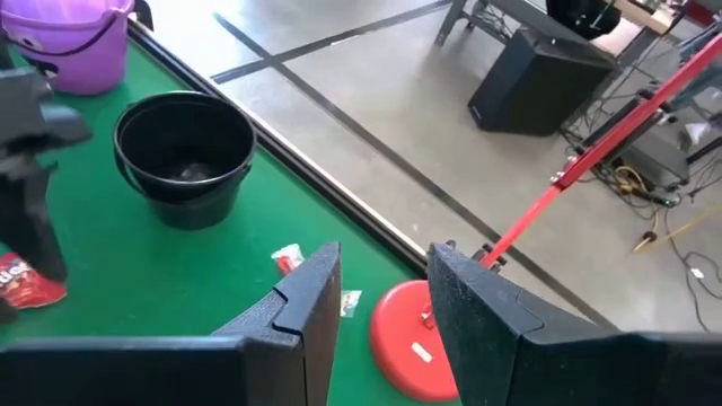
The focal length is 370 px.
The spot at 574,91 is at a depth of 218 cm.
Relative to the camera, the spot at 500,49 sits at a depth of 318 cm.
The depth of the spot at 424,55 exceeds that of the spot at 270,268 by 222 cm.
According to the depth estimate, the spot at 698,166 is 273 cm from the camera.
